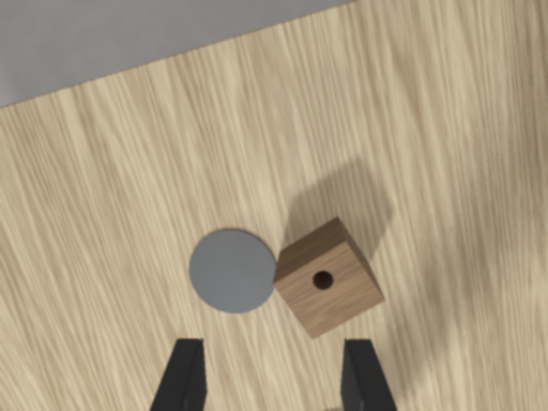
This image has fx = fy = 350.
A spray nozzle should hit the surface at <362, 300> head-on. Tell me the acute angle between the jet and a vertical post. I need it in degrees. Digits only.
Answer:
0
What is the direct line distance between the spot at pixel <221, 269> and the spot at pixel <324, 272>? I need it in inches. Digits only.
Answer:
4
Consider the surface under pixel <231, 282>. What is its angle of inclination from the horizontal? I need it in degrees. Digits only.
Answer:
0
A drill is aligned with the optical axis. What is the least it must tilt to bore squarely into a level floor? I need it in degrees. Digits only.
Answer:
14
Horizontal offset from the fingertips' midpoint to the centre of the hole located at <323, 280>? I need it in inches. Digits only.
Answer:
2
